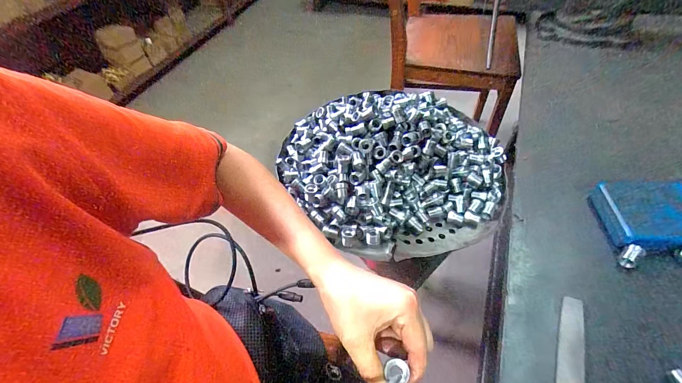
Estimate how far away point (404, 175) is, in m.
0.483
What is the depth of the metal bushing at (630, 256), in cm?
37.3
